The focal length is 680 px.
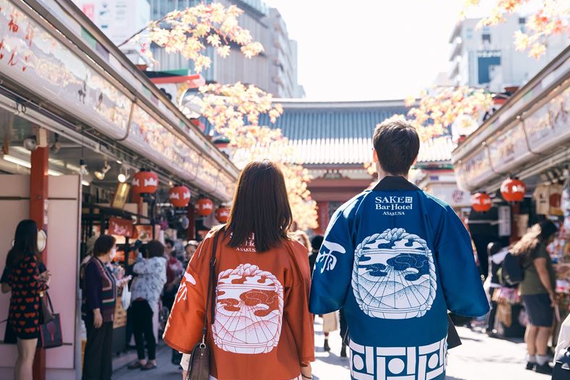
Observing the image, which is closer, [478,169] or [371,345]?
[371,345]

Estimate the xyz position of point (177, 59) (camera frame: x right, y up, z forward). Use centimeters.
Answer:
(-715, 866, 4479)

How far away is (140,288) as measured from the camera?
9401 mm

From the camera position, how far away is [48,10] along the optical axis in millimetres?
5318

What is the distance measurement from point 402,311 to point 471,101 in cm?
1096

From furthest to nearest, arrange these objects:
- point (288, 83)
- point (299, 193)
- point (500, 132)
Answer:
point (288, 83)
point (299, 193)
point (500, 132)

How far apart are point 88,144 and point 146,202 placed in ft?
18.0

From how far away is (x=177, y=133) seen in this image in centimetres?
1089

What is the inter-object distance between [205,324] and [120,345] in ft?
25.3

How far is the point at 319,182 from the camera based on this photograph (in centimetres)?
3010

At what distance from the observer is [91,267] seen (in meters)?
7.74

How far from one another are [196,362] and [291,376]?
1.52 feet

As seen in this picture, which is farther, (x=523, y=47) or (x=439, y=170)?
(x=439, y=170)

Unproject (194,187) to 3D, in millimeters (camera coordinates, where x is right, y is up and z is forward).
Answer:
(-1958, 62, 14617)

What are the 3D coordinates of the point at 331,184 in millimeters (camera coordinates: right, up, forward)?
(2050, 223, 30034)

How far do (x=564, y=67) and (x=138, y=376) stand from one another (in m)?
6.46

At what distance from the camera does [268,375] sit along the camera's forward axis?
10.5 ft

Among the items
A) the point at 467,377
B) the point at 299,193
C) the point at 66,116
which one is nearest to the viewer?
the point at 66,116

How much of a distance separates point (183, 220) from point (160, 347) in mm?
4339

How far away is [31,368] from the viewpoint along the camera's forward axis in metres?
6.90

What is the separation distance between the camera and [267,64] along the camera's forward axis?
53108 mm

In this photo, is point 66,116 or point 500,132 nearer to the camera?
point 66,116

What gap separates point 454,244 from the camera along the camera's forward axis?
3.35 m
